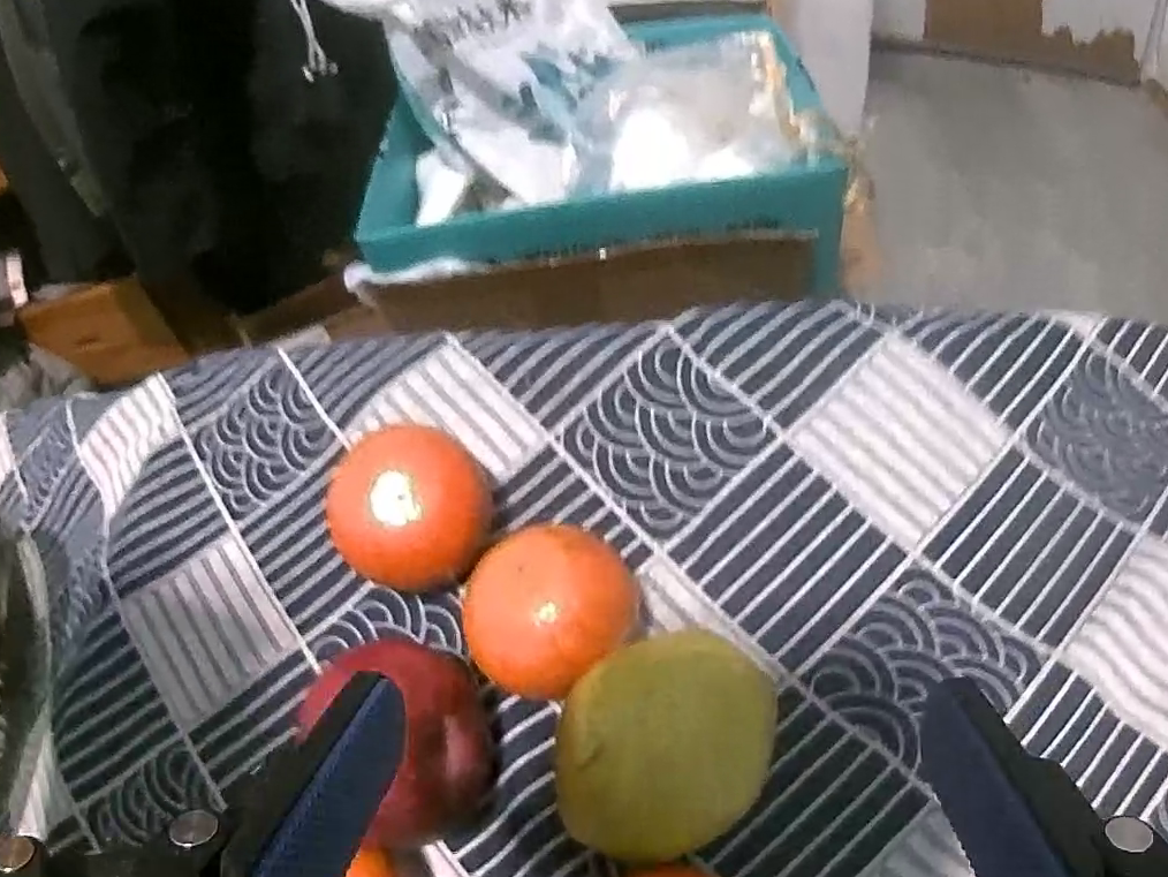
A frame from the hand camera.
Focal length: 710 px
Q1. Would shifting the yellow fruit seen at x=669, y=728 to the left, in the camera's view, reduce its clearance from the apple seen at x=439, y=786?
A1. yes

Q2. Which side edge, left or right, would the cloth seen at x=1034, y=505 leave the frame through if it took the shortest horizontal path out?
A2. right

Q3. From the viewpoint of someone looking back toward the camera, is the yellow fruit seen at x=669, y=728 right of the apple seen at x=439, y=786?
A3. no

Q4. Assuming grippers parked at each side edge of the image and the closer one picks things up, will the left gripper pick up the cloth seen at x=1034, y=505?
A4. no

